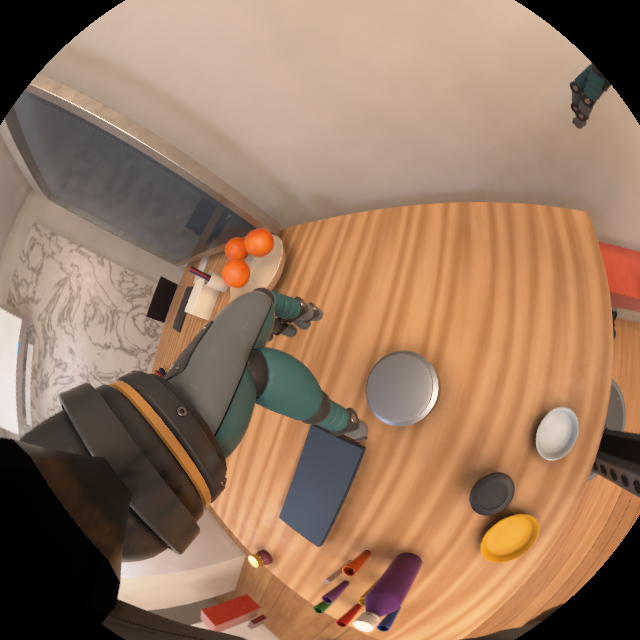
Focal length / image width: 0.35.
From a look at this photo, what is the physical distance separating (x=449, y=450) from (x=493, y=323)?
0.218m

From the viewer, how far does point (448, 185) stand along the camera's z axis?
1.497 ft

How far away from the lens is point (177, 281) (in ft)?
7.351

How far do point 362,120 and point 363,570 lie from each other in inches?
37.66

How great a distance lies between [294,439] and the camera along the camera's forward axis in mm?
454

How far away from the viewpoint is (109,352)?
1.648m

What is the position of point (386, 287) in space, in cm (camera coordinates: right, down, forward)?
(13.6, -6.6, 44.5)

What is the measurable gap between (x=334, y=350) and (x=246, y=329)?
0.381 metres

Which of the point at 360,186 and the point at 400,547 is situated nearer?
the point at 400,547

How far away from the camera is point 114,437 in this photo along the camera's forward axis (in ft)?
0.106

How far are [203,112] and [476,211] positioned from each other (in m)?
0.743

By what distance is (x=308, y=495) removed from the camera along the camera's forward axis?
1.166 feet

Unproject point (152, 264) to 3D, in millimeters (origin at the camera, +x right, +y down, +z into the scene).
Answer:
(-1858, -616, 1973)

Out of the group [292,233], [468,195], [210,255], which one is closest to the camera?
[468,195]

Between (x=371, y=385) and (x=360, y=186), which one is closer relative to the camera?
(x=371, y=385)

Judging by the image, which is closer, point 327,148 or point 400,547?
point 400,547

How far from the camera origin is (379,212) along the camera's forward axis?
1.711 ft

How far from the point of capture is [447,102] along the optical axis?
0.240 meters

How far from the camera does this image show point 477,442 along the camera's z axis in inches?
9.94

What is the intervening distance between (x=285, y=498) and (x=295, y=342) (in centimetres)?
38.8

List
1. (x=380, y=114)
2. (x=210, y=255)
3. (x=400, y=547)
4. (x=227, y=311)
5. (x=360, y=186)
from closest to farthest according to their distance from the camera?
(x=227, y=311)
(x=400, y=547)
(x=380, y=114)
(x=360, y=186)
(x=210, y=255)

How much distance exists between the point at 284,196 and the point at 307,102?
0.406 metres

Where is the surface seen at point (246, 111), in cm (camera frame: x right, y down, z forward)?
(-18.8, -53.4, 38.1)
